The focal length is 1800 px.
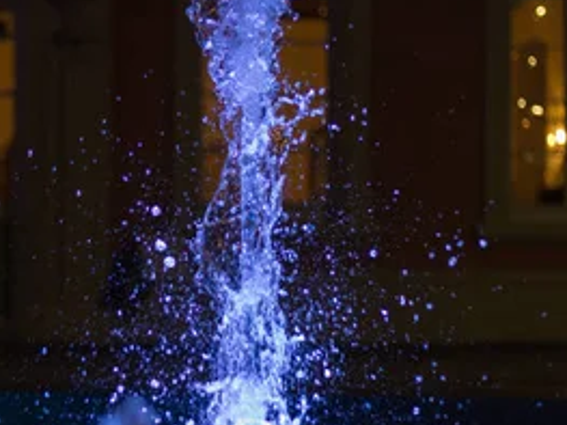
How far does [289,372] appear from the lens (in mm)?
11401

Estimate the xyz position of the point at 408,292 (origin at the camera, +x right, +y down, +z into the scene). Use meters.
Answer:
(1.05, 0.67, 15.31)

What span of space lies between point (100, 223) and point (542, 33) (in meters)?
4.30

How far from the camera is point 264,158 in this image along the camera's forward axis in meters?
6.43

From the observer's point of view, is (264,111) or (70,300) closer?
(264,111)

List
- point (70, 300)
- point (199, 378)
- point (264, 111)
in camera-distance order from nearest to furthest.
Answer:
point (264, 111) → point (199, 378) → point (70, 300)

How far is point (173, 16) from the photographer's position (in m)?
15.1

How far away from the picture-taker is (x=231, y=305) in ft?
20.4

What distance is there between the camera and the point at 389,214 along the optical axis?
51.2 ft

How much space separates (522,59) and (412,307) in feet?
7.98

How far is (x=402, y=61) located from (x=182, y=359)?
3219mm

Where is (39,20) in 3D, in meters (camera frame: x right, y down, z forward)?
(-2.03, -1.60, 14.86)

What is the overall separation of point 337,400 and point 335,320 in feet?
22.5

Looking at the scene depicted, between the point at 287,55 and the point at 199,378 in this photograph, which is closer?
the point at 199,378

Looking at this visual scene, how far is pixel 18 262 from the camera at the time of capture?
1485 cm

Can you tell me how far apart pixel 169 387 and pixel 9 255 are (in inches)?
136

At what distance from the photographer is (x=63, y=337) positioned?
14506 millimetres

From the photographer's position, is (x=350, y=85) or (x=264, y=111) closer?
(x=264, y=111)

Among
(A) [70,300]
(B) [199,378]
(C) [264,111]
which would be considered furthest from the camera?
(A) [70,300]

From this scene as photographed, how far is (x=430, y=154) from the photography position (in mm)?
15495

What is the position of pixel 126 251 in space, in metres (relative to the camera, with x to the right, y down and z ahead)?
(-1.31, 0.32, 14.90)

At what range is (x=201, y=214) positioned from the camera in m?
15.4

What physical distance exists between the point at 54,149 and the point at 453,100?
3473 mm
